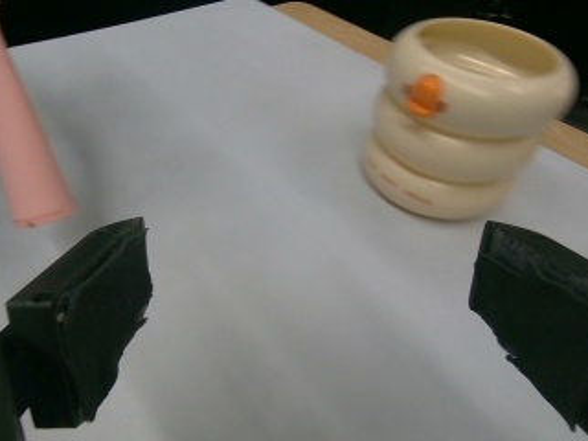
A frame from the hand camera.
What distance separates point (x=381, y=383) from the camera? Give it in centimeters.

19.3 centimeters

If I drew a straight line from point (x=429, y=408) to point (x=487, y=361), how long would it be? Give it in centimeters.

4.4 centimeters

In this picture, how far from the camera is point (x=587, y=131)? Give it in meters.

1.545 meters

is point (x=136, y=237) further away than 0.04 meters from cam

yes

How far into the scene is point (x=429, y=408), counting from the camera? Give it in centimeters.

18.7 centimeters

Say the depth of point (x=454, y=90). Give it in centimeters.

20.7 centimeters

